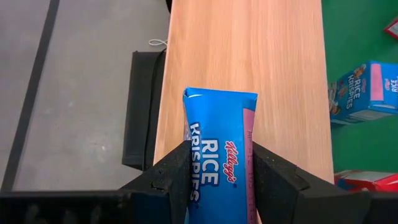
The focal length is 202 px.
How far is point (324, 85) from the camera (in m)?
0.249
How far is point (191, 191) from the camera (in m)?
0.088
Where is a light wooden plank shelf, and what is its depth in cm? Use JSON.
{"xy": [248, 62], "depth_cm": 25.9}
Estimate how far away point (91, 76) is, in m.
1.330
